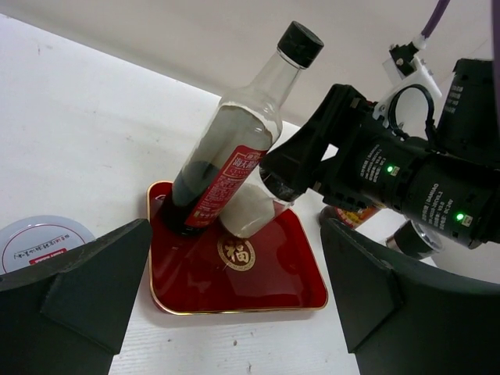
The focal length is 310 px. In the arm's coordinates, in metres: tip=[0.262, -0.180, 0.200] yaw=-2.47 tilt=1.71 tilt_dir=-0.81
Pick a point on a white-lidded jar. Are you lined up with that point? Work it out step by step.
White-lidded jar: at (39, 242)
Spot straight below the gripper: (122, 354)
Gap right in the image ≈ -0.085 m
Gap up in the image ≈ 0.018 m
Image right, in the arm's axes = (cos(yaw), sin(yaw)) = (cos(-2.47), sin(-2.47)) = (-0.783, -0.622)
Image up, in the arm's axes = (-sin(yaw), cos(yaw)) = (0.622, -0.783)
Move = gap right * image right + gap up * image up = -0.085 * (-0.783, -0.622) + 0.018 * (0.622, -0.783) = (0.078, 0.039) m
New position = tip + move = (0.262, -0.180) + (0.078, 0.039) = (0.340, -0.141) m
Length of the move = sqrt(0.078^2 + 0.039^2) = 0.087 m
Lined up (within 0.02 m)? 0.087 >= 0.02, so no
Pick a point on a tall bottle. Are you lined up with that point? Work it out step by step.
Tall bottle: at (234, 148)
Spot straight below the gripper: (122, 354)
Gap right in the image ≈ 0.017 m
Gap up in the image ≈ 0.129 m
Image right, in the arm's axes = (cos(yaw), sin(yaw)) = (cos(-2.47), sin(-2.47)) = (-0.783, -0.622)
Image up, in the arm's axes = (-sin(yaw), cos(yaw)) = (0.622, -0.783)
Move = gap right * image right + gap up * image up = 0.017 * (-0.783, -0.622) + 0.129 * (0.622, -0.783) = (0.067, -0.112) m
New position = tip + move = (0.262, -0.180) + (0.067, -0.112) = (0.329, -0.292) m
Length of the move = sqrt(0.067^2 + (-0.112)^2) = 0.131 m
Lined up (within 0.02 m)? 0.131 >= 0.02, so no
